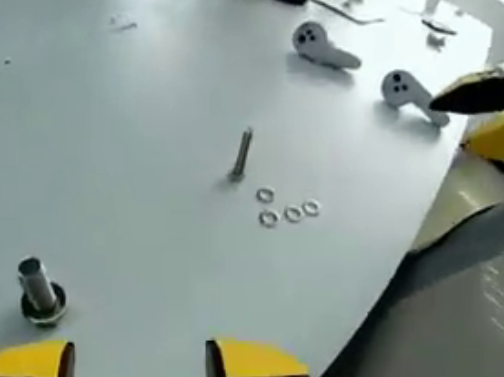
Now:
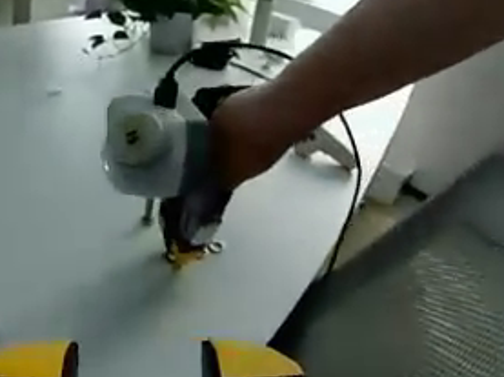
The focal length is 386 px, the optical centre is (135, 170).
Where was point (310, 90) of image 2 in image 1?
moved
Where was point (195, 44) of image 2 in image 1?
out of view
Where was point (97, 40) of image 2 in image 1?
out of view
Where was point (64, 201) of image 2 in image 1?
[144, 150]
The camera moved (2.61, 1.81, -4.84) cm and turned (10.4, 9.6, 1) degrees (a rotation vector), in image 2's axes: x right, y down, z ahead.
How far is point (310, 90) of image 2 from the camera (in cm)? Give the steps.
In image 1: it moved, so can't triangulate
Estimated depth ≈ 23.3 cm
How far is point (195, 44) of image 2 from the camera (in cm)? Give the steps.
In image 1: out of view, so can't triangulate
Estimated depth ≈ 107.3 cm
